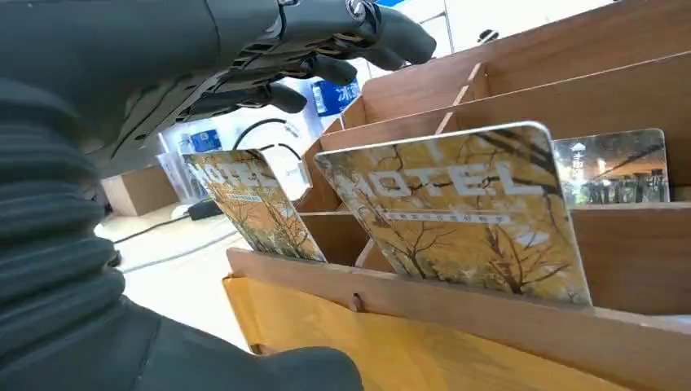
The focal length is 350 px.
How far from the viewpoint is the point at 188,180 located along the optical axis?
2.463 ft

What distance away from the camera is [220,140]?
2.269ft

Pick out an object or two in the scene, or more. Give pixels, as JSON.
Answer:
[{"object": "box", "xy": [505, 327]}]
